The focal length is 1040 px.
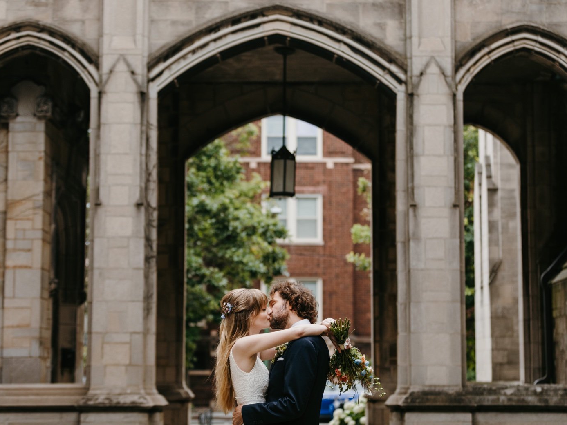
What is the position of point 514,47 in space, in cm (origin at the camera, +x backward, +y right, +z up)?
(-1260, 278, 199)

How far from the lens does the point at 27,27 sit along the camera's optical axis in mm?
12515

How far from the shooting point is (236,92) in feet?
58.9

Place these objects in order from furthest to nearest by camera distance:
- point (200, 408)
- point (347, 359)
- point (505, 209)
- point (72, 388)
1. point (200, 408)
2. point (505, 209)
3. point (72, 388)
4. point (347, 359)

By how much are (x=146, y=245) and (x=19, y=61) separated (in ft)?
12.6

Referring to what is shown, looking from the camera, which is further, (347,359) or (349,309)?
(349,309)

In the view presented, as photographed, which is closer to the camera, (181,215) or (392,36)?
(392,36)

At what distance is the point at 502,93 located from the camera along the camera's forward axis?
1753cm

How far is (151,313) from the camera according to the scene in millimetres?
12074

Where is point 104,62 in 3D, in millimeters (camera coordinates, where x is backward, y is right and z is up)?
(-12350, -2130, 1778)

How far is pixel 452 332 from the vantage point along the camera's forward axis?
1195 centimetres

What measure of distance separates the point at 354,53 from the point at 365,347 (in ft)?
88.0

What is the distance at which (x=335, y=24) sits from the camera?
41.2ft

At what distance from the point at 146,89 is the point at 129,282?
7.64 ft

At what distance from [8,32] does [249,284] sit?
54.6 ft

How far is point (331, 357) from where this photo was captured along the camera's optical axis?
21.2 ft

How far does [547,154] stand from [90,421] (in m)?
9.08

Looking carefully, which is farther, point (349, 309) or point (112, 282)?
point (349, 309)

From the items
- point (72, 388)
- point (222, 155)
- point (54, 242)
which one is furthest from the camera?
point (222, 155)

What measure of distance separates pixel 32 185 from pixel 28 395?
3436 mm

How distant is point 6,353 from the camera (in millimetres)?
13822

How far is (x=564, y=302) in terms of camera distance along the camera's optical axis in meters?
15.5

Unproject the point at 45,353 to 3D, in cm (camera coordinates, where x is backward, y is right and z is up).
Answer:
(-1447, -330, -196)
